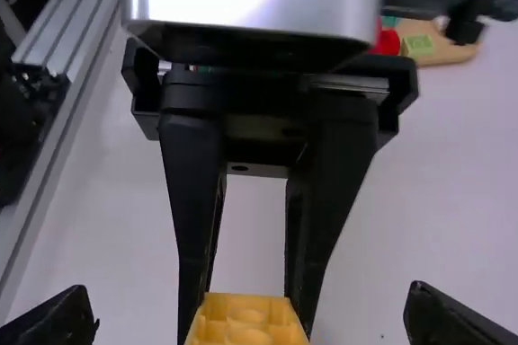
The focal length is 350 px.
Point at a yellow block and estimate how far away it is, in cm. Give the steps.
Location: (246, 340)
Edges: (186, 339), (307, 339)
Apparent size = 307 - 186 = 121 px
Physical size ≈ 3.1 cm
Distance = focal length · physical size / apparent size = 350 · 3.1 / 121 = 9.0 cm
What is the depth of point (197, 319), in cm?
9.8
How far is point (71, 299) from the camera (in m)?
0.085
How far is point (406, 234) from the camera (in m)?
0.319
